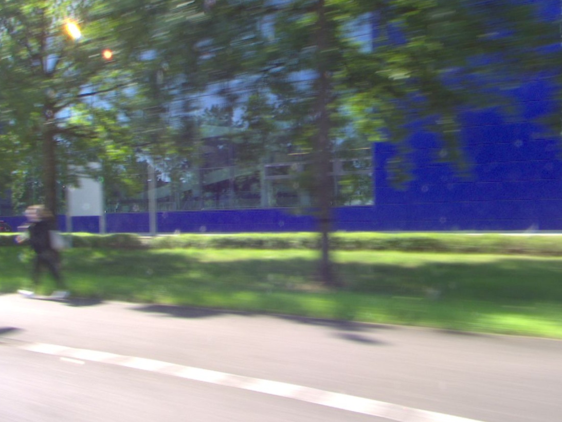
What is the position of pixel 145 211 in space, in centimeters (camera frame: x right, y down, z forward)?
(-1081, 8, 3976)

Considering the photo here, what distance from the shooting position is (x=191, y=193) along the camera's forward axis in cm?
6351

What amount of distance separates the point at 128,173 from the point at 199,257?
12.9 feet

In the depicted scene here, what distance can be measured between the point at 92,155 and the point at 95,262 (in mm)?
3778

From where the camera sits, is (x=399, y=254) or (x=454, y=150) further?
(x=399, y=254)

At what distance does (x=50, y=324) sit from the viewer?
6.68 meters

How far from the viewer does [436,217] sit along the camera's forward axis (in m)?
30.5

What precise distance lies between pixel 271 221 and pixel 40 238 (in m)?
26.9

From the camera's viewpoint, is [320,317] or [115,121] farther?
[115,121]

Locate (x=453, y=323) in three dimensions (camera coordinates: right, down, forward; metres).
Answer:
(2.00, 1.26, 5.95)

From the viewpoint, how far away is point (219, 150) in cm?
5503

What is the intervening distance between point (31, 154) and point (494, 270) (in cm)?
1616

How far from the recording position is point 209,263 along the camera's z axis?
16.7 metres

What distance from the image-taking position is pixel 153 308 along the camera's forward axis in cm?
764

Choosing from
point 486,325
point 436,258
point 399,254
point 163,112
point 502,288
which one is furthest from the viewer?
point 399,254

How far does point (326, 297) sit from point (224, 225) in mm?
28667

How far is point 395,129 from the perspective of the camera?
45.1 feet

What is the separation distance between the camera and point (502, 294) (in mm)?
9300

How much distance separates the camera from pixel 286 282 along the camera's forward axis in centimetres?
1164

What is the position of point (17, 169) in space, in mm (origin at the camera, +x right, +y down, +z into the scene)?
(-12198, -1863, 22765)

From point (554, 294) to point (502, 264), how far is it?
14.8 ft

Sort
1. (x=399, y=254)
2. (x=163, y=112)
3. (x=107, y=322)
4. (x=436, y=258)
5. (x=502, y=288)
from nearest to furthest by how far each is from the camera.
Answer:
(x=107, y=322), (x=163, y=112), (x=502, y=288), (x=436, y=258), (x=399, y=254)

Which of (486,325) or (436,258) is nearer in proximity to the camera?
(486,325)
